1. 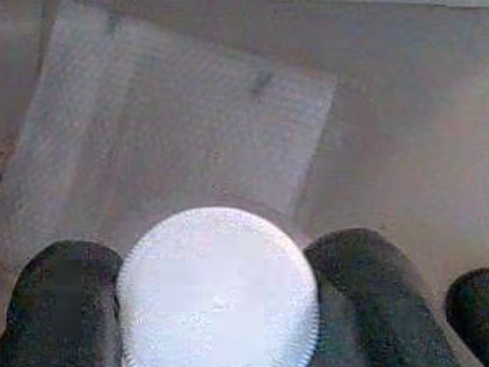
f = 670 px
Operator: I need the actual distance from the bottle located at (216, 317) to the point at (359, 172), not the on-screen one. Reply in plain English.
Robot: That's roughly 55.3 cm.
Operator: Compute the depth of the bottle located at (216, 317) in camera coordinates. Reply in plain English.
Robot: Roughly 8.9 cm from the viewpoint.
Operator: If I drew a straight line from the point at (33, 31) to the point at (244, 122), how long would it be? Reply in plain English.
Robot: That's roughly 25.2 cm.
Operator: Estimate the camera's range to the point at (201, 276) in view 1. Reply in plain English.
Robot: That's 9.1 cm.
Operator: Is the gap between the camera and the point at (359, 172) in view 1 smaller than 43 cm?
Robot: no
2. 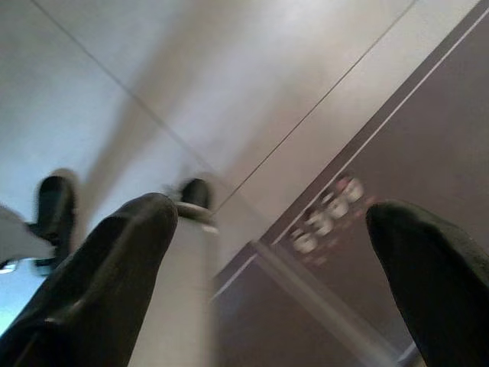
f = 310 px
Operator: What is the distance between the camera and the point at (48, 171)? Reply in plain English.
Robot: Its depth is about 60.0 cm.
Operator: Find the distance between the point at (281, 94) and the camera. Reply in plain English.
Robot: About 64.2 cm.
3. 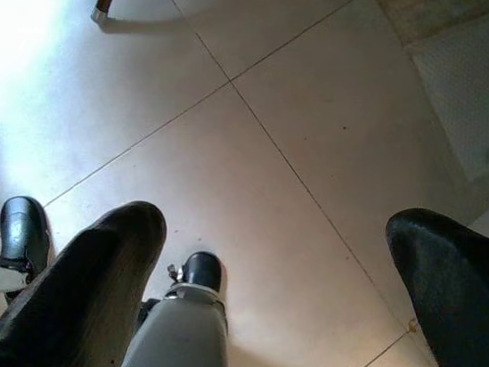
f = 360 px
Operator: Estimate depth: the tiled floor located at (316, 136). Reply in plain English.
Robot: I'd say 65.8 cm.
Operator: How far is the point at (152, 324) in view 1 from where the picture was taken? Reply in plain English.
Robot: Approximately 8.8 cm.
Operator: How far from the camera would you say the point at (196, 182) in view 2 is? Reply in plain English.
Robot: I'd say 62.3 cm.
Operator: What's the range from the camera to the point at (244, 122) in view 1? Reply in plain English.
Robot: Maybe 65.1 cm.
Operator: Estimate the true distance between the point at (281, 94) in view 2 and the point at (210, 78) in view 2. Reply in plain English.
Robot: Close to 15.0 cm.
